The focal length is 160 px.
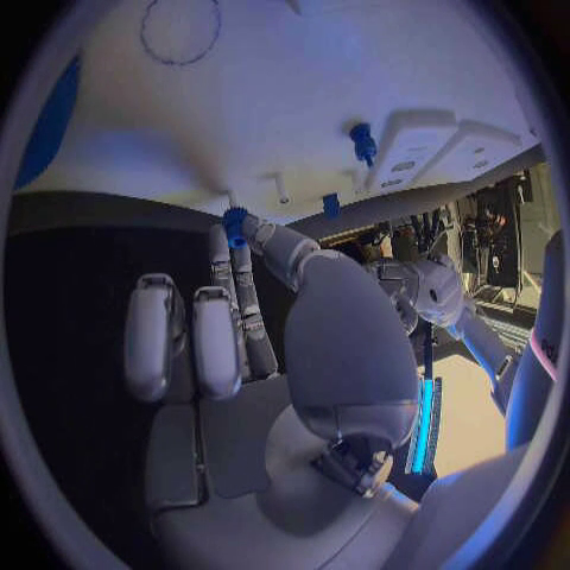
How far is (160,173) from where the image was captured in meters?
0.079

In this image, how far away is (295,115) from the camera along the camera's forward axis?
67 mm

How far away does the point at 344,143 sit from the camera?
3.58 inches

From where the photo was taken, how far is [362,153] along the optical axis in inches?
3.09

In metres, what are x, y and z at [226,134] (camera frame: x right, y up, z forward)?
(-0.030, 0.067, 0.072)

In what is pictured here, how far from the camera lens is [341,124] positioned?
0.242ft

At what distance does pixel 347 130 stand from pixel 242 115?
0.210 ft

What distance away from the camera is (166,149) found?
0.065 m

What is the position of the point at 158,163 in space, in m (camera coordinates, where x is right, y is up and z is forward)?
(-0.075, 0.060, 0.071)

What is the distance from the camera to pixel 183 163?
0.265 feet

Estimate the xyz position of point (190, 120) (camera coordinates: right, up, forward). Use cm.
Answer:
(-4.4, 6.4, 5.5)

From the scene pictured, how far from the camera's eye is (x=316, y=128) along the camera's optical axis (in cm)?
7.8

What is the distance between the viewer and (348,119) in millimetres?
70
